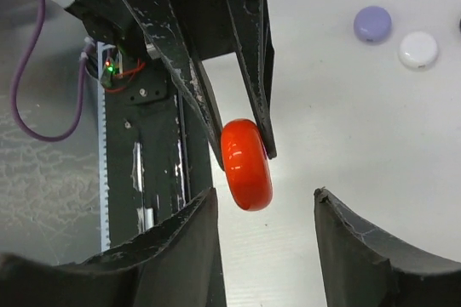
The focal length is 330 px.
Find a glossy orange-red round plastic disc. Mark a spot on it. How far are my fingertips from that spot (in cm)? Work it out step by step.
Where the fingertips would meet: at (265, 195), depth ≈ 14.9 cm
Glossy orange-red round plastic disc: at (242, 148), depth ≈ 16.1 cm
Ahead = object depth - fingertip depth = 16.1 - 14.9 = 1.2 cm
Right of the fingertips ≈ -1.2 cm
Down from the fingertips ≈ -2.1 cm
Total distance = sqrt(ahead^2 + right^2 + down^2) = sqrt(1.2^2 + (-1.2)^2 + (-2.1)^2) = 2.7 cm
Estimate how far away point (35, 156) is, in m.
0.506
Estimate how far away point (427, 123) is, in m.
0.420
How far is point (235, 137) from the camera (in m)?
0.163
